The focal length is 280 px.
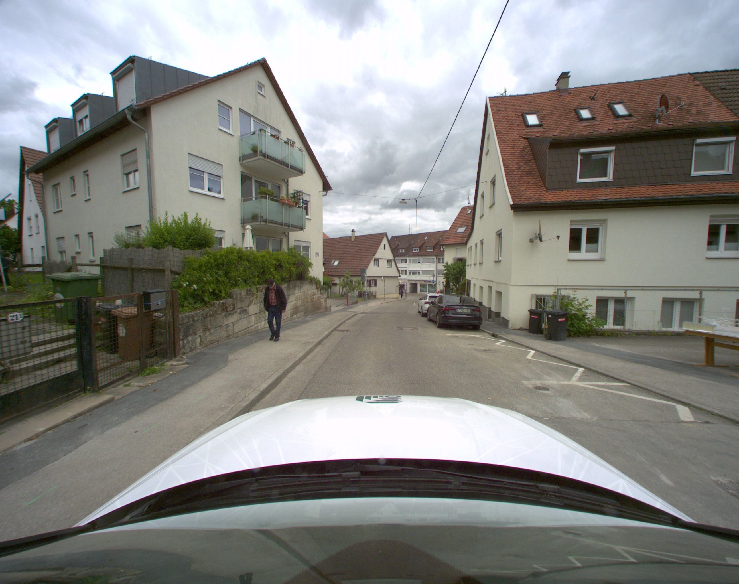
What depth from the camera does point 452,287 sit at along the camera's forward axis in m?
34.8

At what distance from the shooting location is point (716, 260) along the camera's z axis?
9579mm

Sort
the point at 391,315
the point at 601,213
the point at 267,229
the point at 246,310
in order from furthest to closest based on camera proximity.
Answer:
the point at 391,315 > the point at 267,229 > the point at 601,213 > the point at 246,310

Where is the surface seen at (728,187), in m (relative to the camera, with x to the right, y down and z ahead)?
(11.83, -3.38, 9.23)

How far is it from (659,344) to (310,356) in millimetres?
9078

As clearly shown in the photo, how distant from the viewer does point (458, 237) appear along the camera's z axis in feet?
116

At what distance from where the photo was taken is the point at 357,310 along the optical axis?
2132 cm

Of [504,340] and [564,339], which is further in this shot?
[504,340]

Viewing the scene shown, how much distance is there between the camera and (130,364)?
177 inches

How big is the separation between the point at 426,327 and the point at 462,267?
69.3 ft

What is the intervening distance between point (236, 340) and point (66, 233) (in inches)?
588

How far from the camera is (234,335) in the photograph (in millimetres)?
7588

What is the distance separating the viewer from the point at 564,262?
10.5 meters

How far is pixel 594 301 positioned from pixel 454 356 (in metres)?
7.67

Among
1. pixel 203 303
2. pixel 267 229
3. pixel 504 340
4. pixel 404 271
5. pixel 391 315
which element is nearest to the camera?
pixel 203 303

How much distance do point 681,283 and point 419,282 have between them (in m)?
56.6

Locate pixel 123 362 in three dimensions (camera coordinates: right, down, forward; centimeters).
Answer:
(-373, 106, 409)

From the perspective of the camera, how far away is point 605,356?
6.37 metres

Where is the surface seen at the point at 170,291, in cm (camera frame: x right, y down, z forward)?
(-426, 3, 578)

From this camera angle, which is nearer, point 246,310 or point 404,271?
point 246,310

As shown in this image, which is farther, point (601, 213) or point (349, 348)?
point (601, 213)

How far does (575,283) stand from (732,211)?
207 inches

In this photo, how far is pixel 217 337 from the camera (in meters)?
6.76
